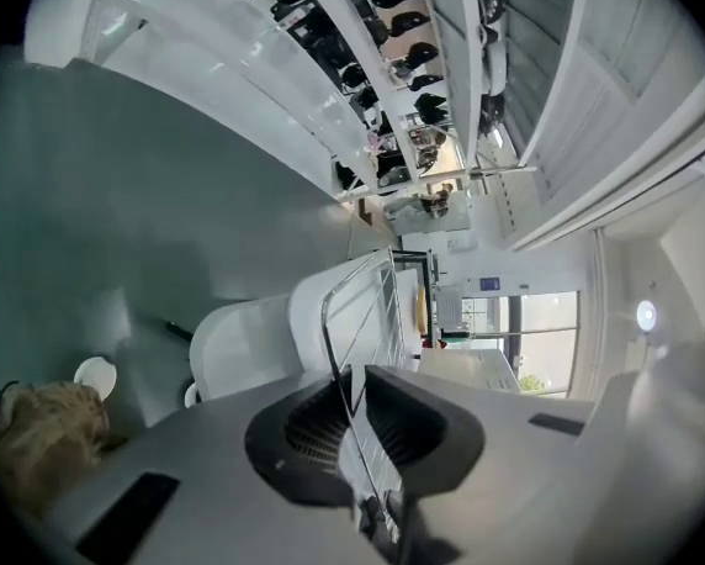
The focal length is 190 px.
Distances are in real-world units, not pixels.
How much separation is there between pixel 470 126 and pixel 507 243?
3735 mm

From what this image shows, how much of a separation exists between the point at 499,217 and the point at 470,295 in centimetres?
197.8

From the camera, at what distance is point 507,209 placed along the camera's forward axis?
3.411m

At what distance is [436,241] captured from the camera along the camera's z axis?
4.032 m

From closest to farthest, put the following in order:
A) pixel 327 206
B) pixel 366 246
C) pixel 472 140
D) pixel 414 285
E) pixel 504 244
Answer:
pixel 414 285 → pixel 472 140 → pixel 327 206 → pixel 366 246 → pixel 504 244

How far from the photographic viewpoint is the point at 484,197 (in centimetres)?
365.7

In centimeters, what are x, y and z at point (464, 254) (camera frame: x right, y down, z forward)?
(259.3, -62.9, 391.6)

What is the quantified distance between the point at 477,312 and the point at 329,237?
405.8 cm

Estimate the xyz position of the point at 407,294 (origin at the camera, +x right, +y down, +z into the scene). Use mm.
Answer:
(150, 33, 499)

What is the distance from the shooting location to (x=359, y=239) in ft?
6.882

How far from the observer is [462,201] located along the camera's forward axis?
3.636 meters

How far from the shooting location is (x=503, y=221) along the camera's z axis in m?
3.485

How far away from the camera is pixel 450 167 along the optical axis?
4.177 metres

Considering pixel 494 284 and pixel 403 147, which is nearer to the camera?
pixel 403 147

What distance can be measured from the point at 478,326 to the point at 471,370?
14.615 ft

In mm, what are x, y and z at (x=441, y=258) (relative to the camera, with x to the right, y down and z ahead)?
(2108, -557, 4117)

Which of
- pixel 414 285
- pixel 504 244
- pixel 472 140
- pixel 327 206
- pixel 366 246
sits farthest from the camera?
pixel 504 244

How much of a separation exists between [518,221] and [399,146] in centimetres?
387.5

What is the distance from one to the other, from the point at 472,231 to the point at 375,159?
3.407 meters

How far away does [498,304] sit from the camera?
12.082 ft

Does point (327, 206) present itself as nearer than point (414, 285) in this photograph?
No

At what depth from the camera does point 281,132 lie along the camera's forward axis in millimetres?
1188
